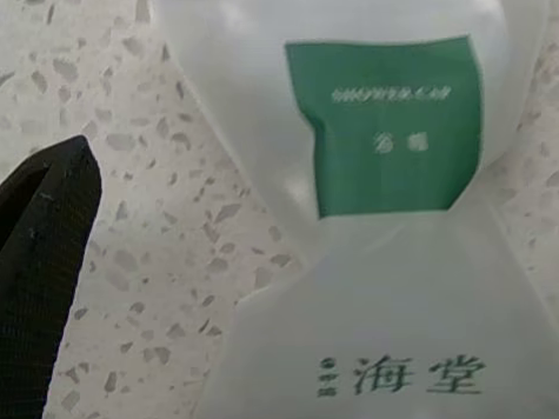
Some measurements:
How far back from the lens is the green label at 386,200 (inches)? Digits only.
4.2
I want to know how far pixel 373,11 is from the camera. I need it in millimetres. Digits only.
117
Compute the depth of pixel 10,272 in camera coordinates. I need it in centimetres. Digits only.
9.0
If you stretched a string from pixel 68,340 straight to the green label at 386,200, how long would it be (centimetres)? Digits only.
8.0
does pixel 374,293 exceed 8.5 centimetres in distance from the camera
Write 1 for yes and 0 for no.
1
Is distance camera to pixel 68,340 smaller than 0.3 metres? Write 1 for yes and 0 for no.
1
